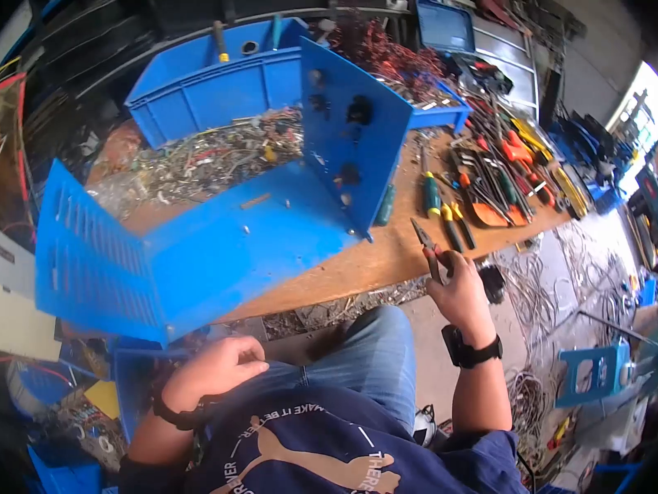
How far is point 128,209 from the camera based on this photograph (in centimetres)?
43.0

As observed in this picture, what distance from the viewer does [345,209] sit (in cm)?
43.7

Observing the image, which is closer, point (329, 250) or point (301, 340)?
point (329, 250)

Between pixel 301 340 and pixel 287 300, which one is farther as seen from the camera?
pixel 301 340

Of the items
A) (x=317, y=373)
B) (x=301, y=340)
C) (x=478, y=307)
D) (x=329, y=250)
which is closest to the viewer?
(x=478, y=307)

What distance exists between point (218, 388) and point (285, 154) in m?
0.447

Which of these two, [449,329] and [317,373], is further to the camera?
[317,373]

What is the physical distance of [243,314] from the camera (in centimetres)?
38.7

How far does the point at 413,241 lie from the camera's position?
0.442 m

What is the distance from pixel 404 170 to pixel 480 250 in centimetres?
23.0

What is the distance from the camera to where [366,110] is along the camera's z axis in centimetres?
24.2

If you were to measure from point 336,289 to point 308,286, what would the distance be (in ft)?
0.149

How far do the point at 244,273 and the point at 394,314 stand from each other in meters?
0.391

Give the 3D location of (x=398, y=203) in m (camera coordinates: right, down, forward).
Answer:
(0.135, -0.084, 0.474)

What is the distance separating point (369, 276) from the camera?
0.412 metres

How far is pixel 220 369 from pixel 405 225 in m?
0.384

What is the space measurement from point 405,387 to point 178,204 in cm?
61.8

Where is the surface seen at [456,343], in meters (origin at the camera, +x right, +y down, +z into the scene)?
(0.189, 0.143, 0.320)

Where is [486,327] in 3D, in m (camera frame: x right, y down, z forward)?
(0.210, 0.107, 0.277)

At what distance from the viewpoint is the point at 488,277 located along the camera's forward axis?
1.053 m

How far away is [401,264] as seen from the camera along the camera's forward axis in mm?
427

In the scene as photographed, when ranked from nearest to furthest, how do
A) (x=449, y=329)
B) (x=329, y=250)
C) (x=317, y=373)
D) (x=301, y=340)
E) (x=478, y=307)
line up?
(x=478, y=307) < (x=449, y=329) < (x=329, y=250) < (x=317, y=373) < (x=301, y=340)

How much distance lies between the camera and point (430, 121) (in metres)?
0.520
